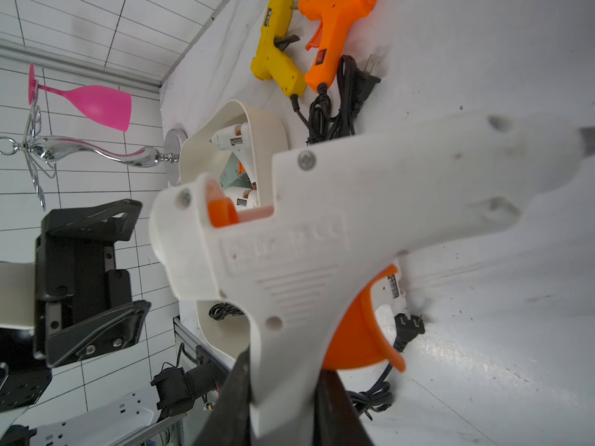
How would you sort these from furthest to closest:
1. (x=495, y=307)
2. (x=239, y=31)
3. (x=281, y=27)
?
1. (x=239, y=31)
2. (x=281, y=27)
3. (x=495, y=307)

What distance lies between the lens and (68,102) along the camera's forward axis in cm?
64.3

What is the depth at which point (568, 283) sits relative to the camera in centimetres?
18.8

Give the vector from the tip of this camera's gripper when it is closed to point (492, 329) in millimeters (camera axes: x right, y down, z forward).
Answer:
(170, 33, 126)

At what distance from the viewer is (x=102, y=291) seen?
214 millimetres

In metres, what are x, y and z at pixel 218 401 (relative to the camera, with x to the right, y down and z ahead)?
(-0.022, 0.046, 0.068)

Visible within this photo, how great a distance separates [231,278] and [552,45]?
26.1cm

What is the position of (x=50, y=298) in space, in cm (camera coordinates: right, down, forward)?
(-19.2, 5.5, 18.4)

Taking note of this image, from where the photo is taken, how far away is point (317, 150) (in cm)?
6.3

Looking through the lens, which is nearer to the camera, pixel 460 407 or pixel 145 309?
pixel 145 309

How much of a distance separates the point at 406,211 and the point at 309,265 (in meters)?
0.027

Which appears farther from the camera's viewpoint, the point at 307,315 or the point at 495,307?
the point at 495,307

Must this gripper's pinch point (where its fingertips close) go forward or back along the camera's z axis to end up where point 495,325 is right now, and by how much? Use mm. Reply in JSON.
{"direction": "forward", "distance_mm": 125}

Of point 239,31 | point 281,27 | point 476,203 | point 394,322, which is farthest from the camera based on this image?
point 239,31

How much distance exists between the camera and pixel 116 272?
22.6 cm

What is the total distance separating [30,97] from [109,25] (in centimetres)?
21.9

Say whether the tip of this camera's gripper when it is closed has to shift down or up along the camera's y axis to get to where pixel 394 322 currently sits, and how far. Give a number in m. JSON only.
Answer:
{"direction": "down", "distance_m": 0.052}

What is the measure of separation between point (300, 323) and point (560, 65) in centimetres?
24.7

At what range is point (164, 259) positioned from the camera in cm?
6.7

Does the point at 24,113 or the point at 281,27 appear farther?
the point at 24,113

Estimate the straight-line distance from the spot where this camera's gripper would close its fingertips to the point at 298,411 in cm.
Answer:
2.3

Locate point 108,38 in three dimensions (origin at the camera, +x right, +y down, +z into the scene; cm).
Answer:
(-44.6, -40.6, 56.3)

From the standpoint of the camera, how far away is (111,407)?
18.16 inches

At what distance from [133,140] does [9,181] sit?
0.302m

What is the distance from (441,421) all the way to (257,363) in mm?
284

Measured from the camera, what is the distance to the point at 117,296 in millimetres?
217

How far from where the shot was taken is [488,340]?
0.224 meters
